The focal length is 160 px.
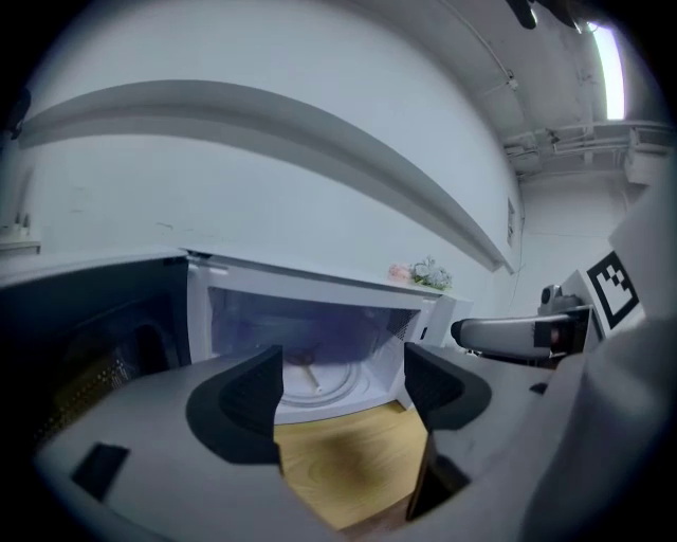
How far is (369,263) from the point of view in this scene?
730 mm

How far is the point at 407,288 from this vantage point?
0.21 metres

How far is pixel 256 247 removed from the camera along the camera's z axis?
535mm

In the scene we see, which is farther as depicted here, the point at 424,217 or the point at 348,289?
the point at 424,217

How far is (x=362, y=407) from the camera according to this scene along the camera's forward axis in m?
0.23

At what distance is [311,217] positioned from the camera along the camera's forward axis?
59.9cm

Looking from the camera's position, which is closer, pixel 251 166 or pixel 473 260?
pixel 251 166

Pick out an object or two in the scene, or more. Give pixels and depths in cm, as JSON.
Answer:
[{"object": "turntable plate", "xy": [318, 386], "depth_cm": 24.4}]

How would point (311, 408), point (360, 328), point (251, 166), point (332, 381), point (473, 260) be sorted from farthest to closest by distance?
1. point (473, 260)
2. point (251, 166)
3. point (360, 328)
4. point (332, 381)
5. point (311, 408)

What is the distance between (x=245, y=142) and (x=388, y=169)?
0.62 metres

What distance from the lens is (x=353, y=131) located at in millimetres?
483

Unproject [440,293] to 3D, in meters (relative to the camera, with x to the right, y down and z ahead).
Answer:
(0.171, 0.042, 0.247)

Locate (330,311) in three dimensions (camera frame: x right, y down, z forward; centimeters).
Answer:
(-3.2, 13.1, 48.2)

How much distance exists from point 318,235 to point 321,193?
0.17 metres

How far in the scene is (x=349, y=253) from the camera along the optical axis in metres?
0.68

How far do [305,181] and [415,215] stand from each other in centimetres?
60.3

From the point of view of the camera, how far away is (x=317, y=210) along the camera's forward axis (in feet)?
1.98

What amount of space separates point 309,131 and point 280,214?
0.36 metres
